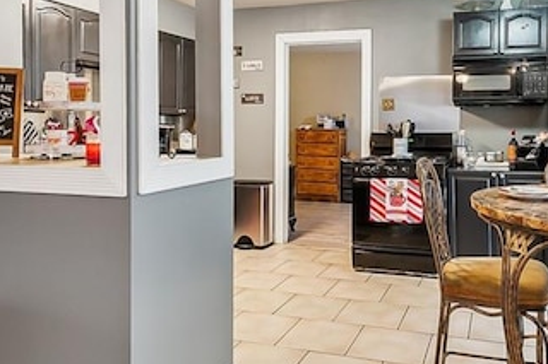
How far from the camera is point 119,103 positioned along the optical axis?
1761 millimetres

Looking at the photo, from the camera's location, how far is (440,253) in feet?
7.04

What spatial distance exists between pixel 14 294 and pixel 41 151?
590 mm

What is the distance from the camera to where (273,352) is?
286cm

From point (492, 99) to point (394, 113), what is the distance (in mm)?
952

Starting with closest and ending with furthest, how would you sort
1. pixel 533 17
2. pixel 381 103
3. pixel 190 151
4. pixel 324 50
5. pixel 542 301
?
pixel 542 301, pixel 190 151, pixel 533 17, pixel 381 103, pixel 324 50

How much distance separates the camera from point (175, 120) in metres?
5.26

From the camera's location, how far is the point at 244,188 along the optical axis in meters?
5.16

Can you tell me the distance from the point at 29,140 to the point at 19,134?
1.35 ft

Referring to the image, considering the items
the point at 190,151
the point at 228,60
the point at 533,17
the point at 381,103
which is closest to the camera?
the point at 228,60

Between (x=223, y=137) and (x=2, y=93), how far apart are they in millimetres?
917

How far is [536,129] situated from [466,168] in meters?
0.91

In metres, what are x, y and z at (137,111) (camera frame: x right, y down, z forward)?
(-0.45, -0.24, 1.77)

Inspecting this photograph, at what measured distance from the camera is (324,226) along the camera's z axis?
627 centimetres

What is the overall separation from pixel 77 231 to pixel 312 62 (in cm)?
761

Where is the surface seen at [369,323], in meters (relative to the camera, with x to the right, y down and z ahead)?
(0.60, 0.86, 3.19)

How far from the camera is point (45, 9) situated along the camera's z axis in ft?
11.6

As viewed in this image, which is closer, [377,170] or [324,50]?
[377,170]

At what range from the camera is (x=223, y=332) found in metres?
2.37

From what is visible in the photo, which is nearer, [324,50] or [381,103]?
[381,103]

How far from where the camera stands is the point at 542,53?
3.92 metres

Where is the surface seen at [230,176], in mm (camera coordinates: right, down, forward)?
(-185, -31, 2359)
